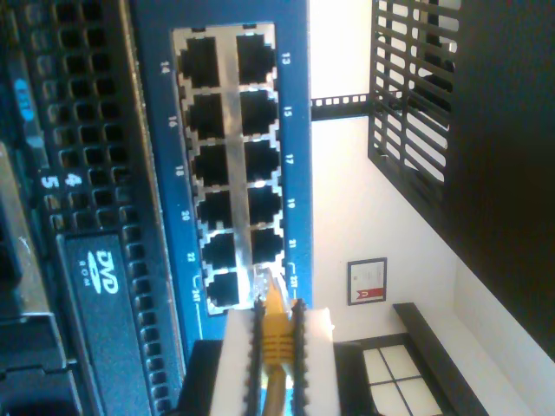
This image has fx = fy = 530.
Input: how much further is the spot at <473, 363> than the DVD drive at pixel <95, 260> from the cam
[mm] Number only.
Output: 2948
Input: how much further is the spot at <473, 340> than the spot at <233, 230> from the cam
[mm] Number only.
Output: 3100
Input: how much further is the spot at <509, 310> than the spot at <521, 19> from the cam
[mm] Number only.
Output: 51
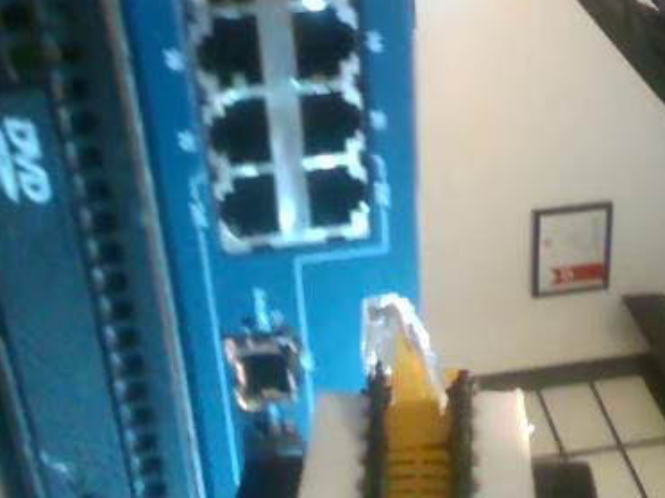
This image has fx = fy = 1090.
Input: how much further is the spot at <458, 45> than the spot at <231, 218> from the cam
[mm] Number only.
Output: 2633
Input: how much further is the spot at <583, 147> than the lone port at pixel <261, 372> from the cam
[mm] Number only.
Output: 2862
Input: how much further is the spot at <526, 265> than the spot at <31, 240> from the cam
[mm] Number only.
Output: 3139
